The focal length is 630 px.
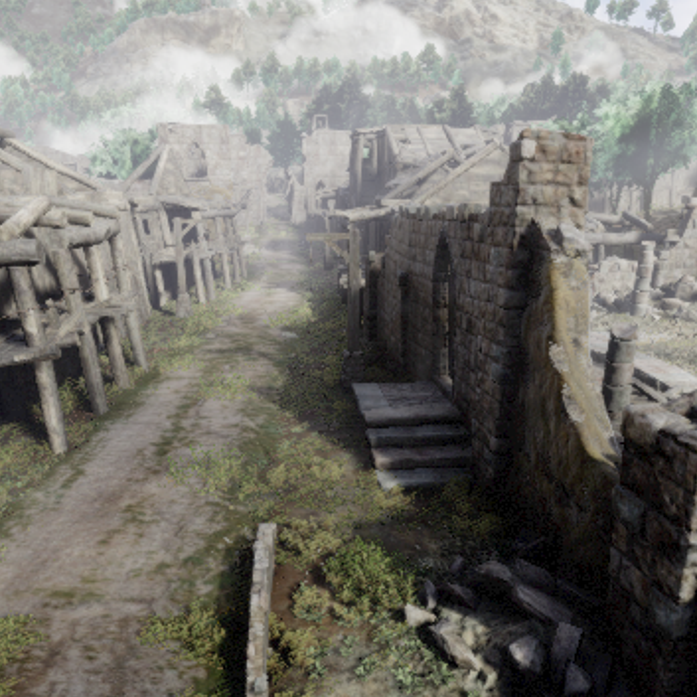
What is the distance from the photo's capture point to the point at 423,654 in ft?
28.4

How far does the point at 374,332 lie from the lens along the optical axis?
25929 millimetres

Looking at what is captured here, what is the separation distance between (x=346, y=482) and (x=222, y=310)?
2003 centimetres

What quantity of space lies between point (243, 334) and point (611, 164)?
25.9 meters

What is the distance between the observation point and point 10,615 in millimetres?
9197

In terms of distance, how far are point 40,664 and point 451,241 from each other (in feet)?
39.5

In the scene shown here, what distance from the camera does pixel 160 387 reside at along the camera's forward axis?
18.8m

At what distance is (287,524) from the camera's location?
11.9 meters

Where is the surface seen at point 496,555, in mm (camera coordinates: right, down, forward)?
(2591, 3641, 10801)

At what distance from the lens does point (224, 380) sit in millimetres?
19082

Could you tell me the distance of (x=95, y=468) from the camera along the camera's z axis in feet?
44.4

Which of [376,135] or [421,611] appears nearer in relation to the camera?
[421,611]

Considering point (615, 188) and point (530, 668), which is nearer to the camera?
point (530, 668)

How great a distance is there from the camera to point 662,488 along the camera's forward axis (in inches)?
269

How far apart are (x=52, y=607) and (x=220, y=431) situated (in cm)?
667

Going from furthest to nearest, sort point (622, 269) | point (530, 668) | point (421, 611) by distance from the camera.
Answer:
point (622, 269) > point (421, 611) > point (530, 668)

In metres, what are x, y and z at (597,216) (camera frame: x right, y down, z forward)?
(12.13, -6.37, 31.14)

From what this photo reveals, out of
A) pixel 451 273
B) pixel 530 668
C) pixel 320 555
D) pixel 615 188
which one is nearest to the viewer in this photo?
pixel 530 668

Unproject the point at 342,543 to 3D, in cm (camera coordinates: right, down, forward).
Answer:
(-10, 349, 1101)

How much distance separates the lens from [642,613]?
7.28 meters

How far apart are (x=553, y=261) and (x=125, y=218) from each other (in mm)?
23946

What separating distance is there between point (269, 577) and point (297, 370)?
40.2 ft

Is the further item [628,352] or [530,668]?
[628,352]
